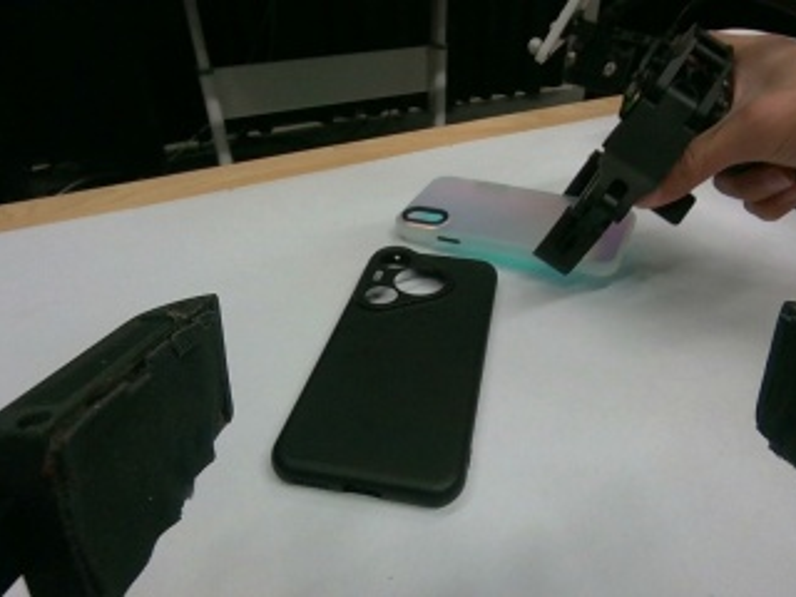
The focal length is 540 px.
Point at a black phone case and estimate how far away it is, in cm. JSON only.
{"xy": [374, 441], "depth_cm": 21.6}
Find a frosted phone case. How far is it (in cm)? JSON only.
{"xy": [473, 217], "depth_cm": 36.2}
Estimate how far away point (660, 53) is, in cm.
25.4
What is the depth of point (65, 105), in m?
1.548
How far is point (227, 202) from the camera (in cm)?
39.9
